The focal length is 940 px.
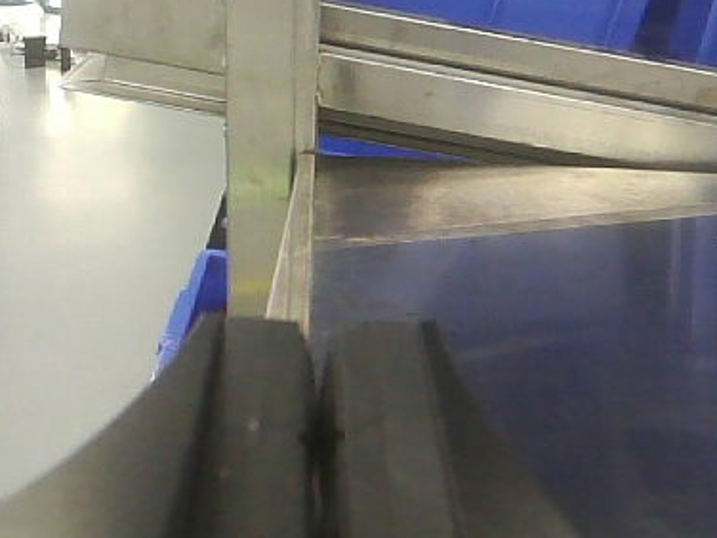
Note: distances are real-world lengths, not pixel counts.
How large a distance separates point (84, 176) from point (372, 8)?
7.101 ft

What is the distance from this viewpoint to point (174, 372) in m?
0.10

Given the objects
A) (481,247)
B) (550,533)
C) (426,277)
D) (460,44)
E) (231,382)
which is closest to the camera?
(550,533)

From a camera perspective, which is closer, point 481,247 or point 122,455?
point 122,455

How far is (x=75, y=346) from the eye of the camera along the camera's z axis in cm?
187.2

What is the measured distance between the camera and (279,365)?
108 millimetres

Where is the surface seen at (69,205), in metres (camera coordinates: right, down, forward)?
(-0.782, -0.170, 2.500)

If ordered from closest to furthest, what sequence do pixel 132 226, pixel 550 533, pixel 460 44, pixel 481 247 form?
1. pixel 550 533
2. pixel 481 247
3. pixel 460 44
4. pixel 132 226

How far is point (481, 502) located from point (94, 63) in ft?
2.20

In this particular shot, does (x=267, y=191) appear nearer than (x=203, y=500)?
No

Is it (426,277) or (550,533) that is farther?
(426,277)

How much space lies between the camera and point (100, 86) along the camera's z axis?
69.9 cm

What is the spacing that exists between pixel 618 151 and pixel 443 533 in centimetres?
64.2

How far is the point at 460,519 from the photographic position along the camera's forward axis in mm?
81

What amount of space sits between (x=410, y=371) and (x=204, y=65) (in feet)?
1.95

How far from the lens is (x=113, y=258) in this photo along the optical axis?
2222mm

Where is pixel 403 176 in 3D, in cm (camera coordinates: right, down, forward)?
(3.0, -6.2, 62.9)

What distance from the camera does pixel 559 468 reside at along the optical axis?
0.35 m

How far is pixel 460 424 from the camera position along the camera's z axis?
0.314 feet

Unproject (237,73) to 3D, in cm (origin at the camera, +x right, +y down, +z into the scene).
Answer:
(-8.1, -13.1, 61.9)

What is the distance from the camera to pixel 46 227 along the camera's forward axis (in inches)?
93.14

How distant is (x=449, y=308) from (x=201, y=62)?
0.31 m

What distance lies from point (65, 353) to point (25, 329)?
13.9cm
